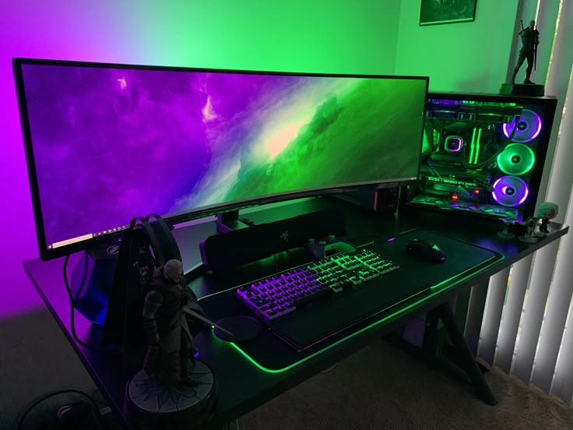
Of the gaming pc case near (482,155) and the standing action figure near (168,326), the one farther from the camera is the gaming pc case.
The ultrawide curved monitor near (203,142) sits 1.58 meters from the camera.
The image puts the rgb mechanical keyboard near (311,283) at a depth of 1.52 meters.
The vector from the ultrawide curved monitor near (203,142) to the rgb mechanical keyboard near (311,283) has a length of 0.44 meters.
